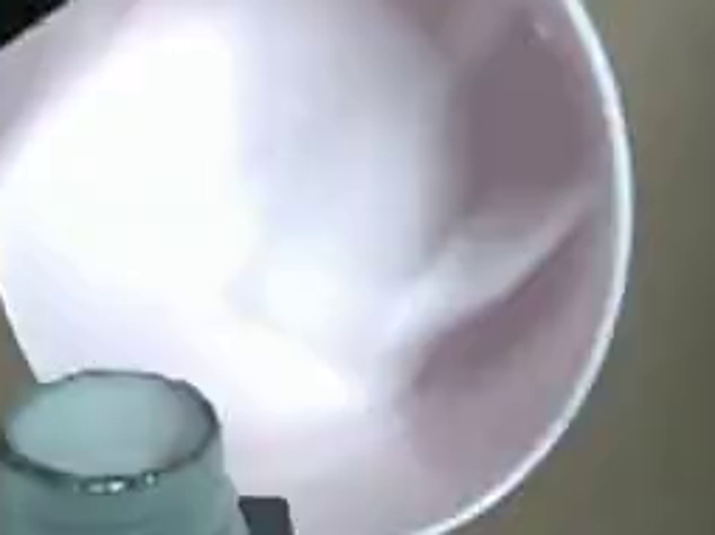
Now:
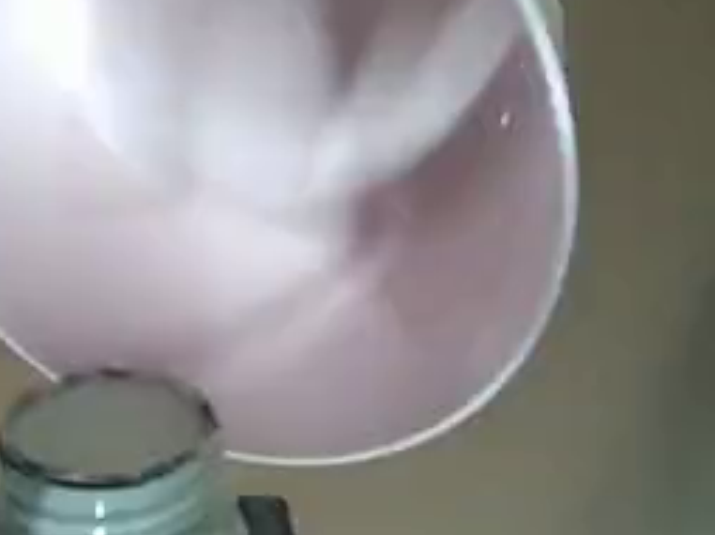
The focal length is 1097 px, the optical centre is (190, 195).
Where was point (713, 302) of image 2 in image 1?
out of view
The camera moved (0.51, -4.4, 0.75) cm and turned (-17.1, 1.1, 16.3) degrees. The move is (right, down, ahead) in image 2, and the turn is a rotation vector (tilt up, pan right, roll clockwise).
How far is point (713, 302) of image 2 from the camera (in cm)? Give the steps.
Same point in image 1: out of view, so can't triangulate
Estimated depth ≈ 33.2 cm
